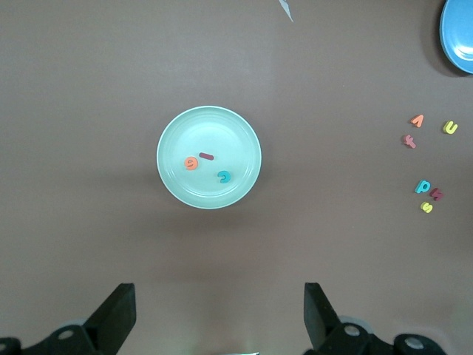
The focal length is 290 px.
Relative to the gripper, is the round pale mint-green plate near (x=214, y=131) on the left?
Yes.
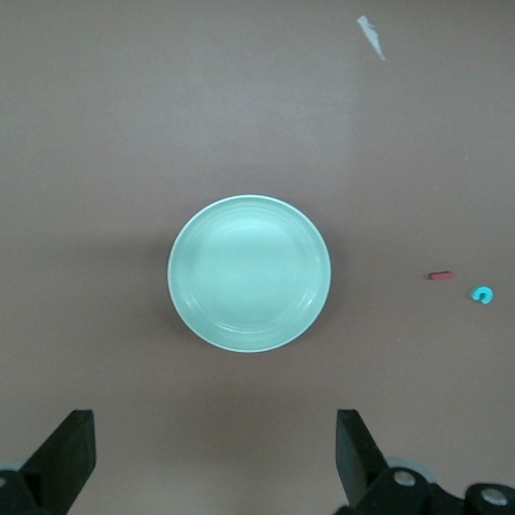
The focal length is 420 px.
Relative to the gripper, is the round pale mint-green plate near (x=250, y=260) on the left?
No.
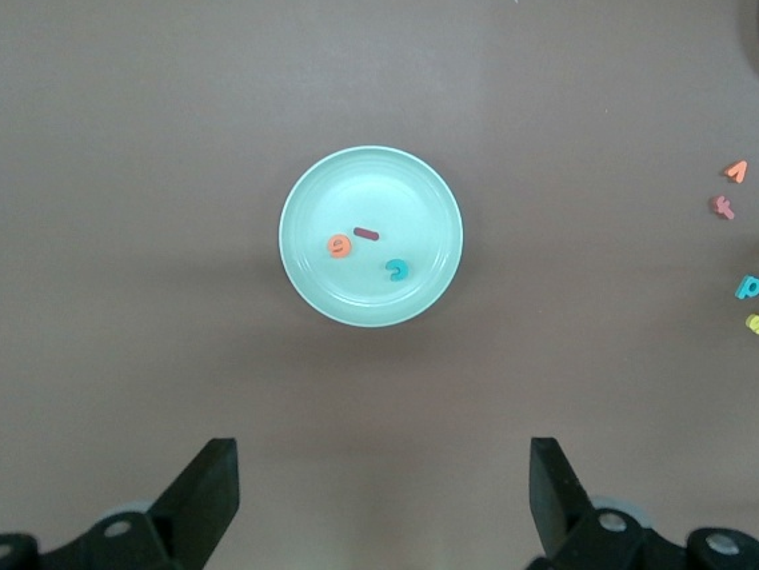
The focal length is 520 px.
Relative to the gripper, is the round pale mint-green plate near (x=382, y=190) on the left?
Yes.
